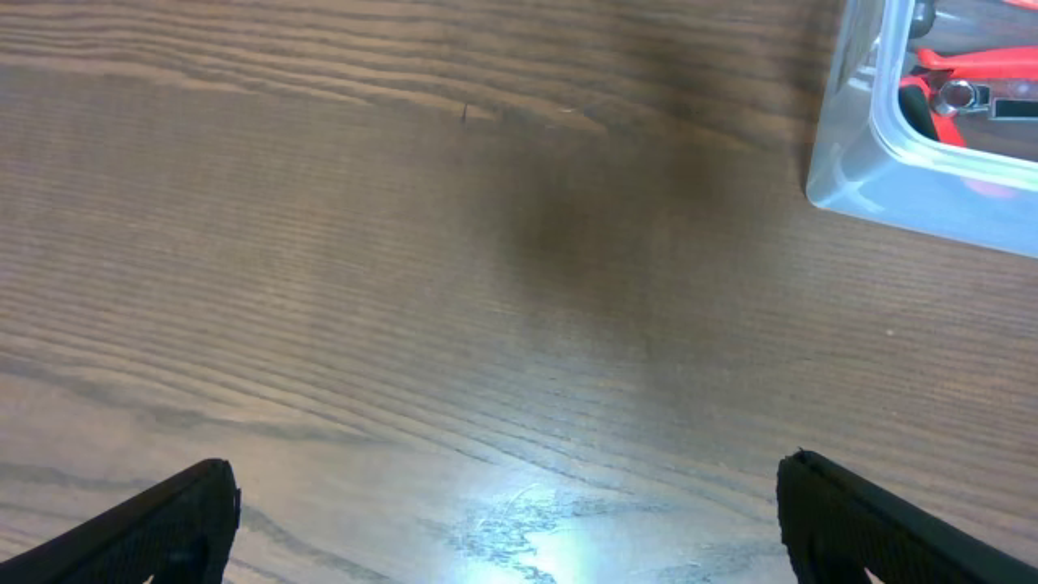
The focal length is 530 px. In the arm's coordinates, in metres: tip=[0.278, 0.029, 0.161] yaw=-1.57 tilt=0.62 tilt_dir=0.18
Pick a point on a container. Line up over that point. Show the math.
Container: at (892, 177)
Where the gripper would land: (564, 412)
Gap right in the image ≈ 0.119 m
Gap up in the image ≈ 0.087 m
Image right, in the arm's axes = (cos(yaw), sin(yaw)) = (cos(-1.57), sin(-1.57)) = (0.001, -1.000)
Image up, in the arm's axes = (-sin(yaw), cos(yaw)) = (1.000, 0.001)
Move = gap right * image right + gap up * image up = 0.119 * (0.001, -1.000) + 0.087 * (1.000, 0.001) = (0.087, -0.119) m
New position = tip + move = (0.278, 0.029) + (0.087, -0.119) = (0.365, -0.090) m
Length of the move = sqrt(0.087^2 + (-0.119)^2) = 0.147 m
Lined up before the move (within 0.02 m)? 0.147 >= 0.02, so no
